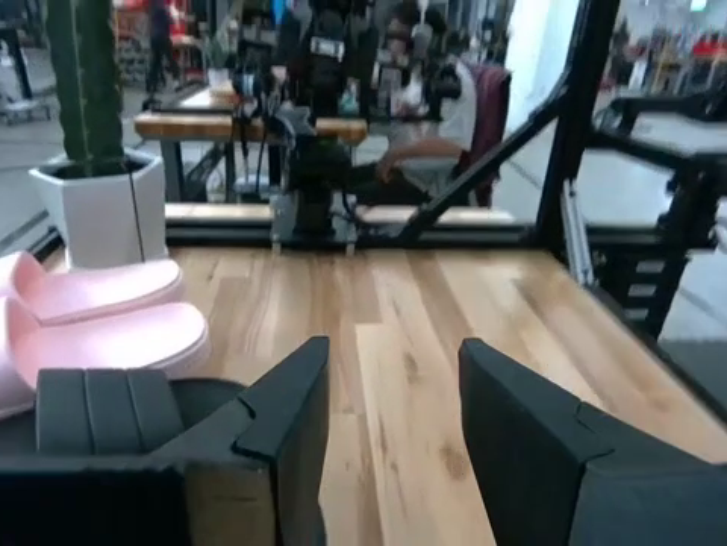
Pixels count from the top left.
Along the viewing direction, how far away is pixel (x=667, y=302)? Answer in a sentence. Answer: Pixel (x=667, y=302) is at a depth of 0.825 meters.
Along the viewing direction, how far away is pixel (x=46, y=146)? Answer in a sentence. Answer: Pixel (x=46, y=146) is at a depth of 4.479 meters.
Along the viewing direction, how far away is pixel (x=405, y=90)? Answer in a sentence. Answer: Pixel (x=405, y=90) is at a depth of 0.537 meters.
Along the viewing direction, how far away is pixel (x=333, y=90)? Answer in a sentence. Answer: Pixel (x=333, y=90) is at a depth of 0.542 meters.
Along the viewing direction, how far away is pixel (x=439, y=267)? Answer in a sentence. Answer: Pixel (x=439, y=267) is at a depth of 0.709 meters.
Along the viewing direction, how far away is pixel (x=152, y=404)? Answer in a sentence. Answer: Pixel (x=152, y=404) is at a depth of 0.285 meters.
